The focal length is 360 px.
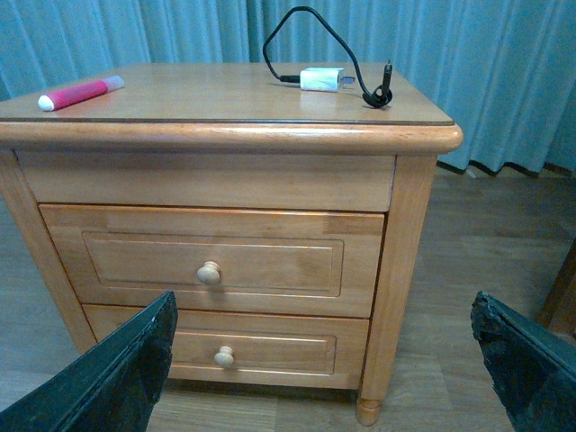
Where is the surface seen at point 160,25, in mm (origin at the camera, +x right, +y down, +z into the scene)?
(-428, -652, 1188)

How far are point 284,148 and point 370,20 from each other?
3.450 ft

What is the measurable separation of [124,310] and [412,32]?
46.35 inches

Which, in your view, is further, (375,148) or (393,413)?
(393,413)

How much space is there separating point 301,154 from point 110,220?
0.23 meters

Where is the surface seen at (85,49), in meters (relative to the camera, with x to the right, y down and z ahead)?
(-0.701, -0.594, 1.228)

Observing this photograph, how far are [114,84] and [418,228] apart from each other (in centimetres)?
40.4

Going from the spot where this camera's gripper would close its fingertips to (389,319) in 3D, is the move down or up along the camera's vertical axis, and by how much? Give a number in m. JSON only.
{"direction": "down", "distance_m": 0.100}

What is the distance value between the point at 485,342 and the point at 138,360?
86 millimetres

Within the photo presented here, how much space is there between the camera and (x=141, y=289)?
44.6 centimetres

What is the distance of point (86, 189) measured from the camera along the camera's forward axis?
373mm

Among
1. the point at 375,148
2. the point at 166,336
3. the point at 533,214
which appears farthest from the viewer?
the point at 533,214

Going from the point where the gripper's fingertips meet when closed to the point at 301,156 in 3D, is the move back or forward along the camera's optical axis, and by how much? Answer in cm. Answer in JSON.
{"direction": "forward", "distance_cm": 23.2}

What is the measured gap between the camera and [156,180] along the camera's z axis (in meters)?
0.36

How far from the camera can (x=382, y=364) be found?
1.599ft

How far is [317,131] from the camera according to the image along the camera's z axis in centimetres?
31.1

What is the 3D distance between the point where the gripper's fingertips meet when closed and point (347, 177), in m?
0.25

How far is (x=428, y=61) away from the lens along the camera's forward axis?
1.19 metres

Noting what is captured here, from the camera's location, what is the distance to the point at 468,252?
0.99 meters

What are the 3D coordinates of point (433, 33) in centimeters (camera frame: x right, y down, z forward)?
(46.9, -60.4, 114.9)

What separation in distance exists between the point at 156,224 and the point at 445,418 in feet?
1.83

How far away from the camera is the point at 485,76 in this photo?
1.20 metres

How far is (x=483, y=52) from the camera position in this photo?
45.82 inches

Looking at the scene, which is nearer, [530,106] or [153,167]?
[153,167]

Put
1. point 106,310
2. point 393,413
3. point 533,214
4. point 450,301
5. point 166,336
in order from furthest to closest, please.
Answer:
1. point 533,214
2. point 450,301
3. point 393,413
4. point 106,310
5. point 166,336

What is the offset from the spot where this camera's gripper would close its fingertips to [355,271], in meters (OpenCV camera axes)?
(0.067, 0.034, 0.300)

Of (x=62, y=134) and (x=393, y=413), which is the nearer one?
(x=62, y=134)
